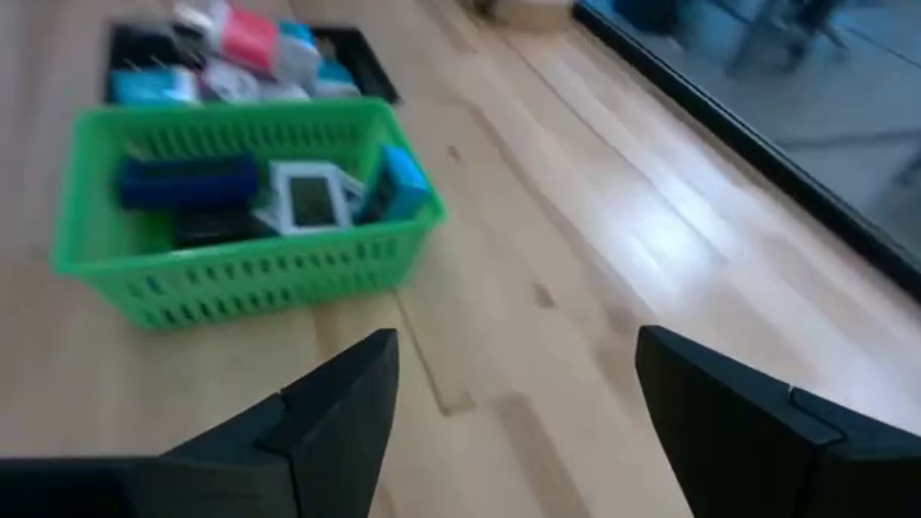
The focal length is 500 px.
In this image, the black tray at (129,53) sits on the gripper's left.
Looking down the gripper's axis, the fingertips are behind the black tray at (129,53) by 0.215 m.
